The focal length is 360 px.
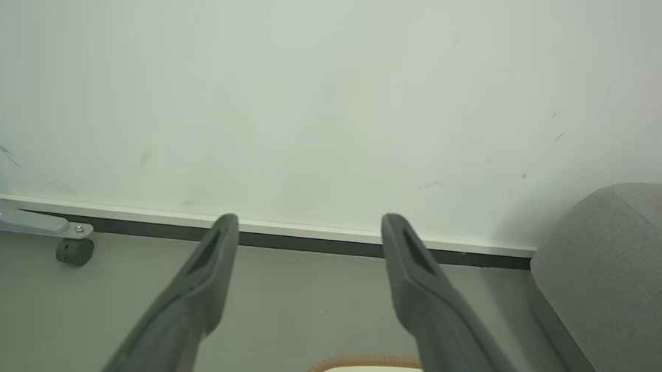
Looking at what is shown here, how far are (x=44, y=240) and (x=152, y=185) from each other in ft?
0.824

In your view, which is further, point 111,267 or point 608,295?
point 111,267

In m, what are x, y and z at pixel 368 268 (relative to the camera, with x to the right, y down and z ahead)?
(0.085, 0.187, 0.803)

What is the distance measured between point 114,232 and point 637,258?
93.4 centimetres

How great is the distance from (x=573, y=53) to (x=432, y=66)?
9.77 inches

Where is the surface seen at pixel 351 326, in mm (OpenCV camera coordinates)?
(40, 266, 662)

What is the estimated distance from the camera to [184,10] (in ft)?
1.829

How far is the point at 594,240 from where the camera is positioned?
1.971 ft

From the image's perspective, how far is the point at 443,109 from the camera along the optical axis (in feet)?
2.218

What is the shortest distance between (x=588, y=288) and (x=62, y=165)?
0.964 metres

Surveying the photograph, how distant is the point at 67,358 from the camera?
0.498 metres

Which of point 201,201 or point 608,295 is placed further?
point 201,201

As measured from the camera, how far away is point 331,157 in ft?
2.300

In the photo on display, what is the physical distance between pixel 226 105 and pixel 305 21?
19.3 cm

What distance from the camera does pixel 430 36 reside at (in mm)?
613

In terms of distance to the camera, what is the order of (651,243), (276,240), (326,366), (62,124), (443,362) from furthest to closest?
(276,240)
(62,124)
(651,243)
(326,366)
(443,362)

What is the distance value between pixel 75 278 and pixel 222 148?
369 millimetres

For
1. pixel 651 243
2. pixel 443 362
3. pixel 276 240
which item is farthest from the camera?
pixel 276 240

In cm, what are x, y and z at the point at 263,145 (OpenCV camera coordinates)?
(-12.6, -7.5, 67.8)

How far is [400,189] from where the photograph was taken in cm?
75.1

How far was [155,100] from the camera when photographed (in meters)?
0.617

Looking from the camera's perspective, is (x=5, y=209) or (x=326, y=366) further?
(x=5, y=209)

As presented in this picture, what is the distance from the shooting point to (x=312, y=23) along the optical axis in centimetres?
58.6
